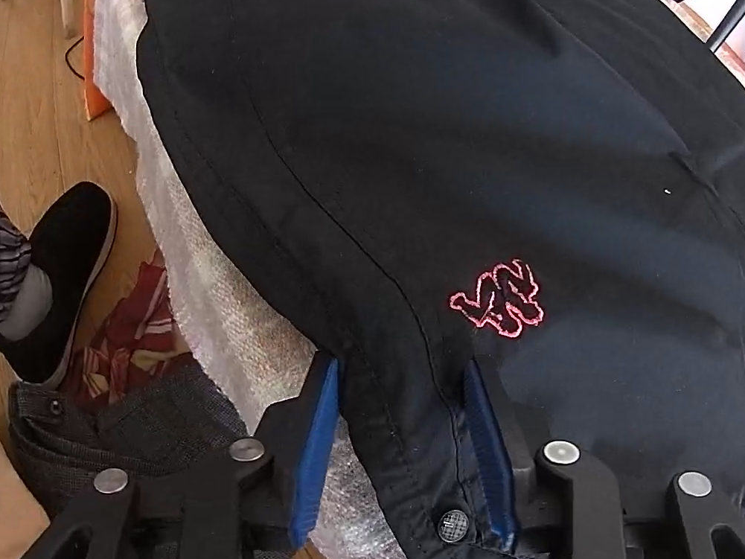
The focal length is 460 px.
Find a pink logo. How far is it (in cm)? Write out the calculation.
Pixel: (497, 298)
Endpoints: (480, 272), (519, 336)
Span in the image = √((519 − 480)² + (336 − 272)²) = 75 px
True span ≈ 2.3 cm
Distance = focal length × true span / span in the image = 460 × 2.3 / 75 = 14.1 cm
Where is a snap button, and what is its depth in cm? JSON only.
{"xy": [452, 523], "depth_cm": 10.4}
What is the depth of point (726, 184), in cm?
23.9
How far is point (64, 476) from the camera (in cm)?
27.2
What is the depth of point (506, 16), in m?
0.195
